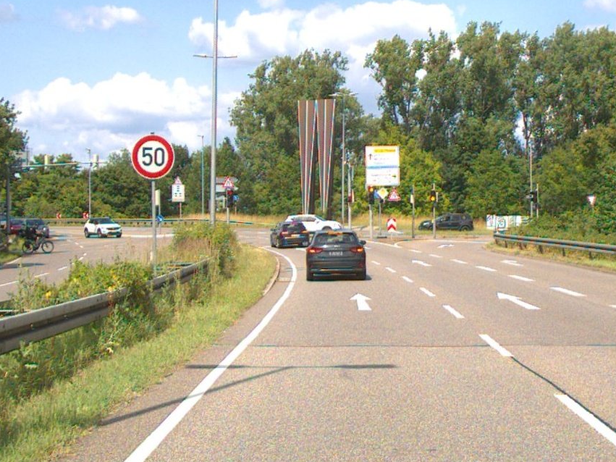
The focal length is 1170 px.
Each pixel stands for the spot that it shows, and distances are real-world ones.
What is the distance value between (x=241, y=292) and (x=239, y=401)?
1526cm

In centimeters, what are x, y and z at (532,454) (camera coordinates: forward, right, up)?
(795, 154, -146)

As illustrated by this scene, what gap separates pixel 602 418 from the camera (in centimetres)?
955

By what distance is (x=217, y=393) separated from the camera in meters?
11.0

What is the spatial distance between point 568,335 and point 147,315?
6032 millimetres

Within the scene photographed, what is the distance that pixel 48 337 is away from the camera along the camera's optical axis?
11.5 m

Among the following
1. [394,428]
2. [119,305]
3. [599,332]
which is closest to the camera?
[394,428]

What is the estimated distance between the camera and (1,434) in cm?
815

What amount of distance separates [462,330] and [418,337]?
4.32ft

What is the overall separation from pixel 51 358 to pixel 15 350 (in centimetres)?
99

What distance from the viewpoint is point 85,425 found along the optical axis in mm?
8847

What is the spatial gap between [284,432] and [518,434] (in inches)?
69.6

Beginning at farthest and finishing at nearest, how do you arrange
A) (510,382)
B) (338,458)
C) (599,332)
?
(599,332) > (510,382) > (338,458)

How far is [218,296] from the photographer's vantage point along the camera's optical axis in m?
23.3

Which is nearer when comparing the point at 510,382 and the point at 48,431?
the point at 48,431

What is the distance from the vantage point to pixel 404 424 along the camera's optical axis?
363 inches

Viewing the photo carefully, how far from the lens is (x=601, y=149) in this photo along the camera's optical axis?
218 ft

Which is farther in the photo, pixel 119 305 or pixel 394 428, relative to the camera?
pixel 119 305

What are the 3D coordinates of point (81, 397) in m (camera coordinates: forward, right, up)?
(9.75, -1.86, -1.31)

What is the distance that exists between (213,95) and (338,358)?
21.3 meters

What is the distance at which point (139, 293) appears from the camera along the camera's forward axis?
16.1 m

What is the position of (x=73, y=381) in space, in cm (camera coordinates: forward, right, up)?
(1152, -228, -139)

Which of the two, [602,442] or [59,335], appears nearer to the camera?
[602,442]
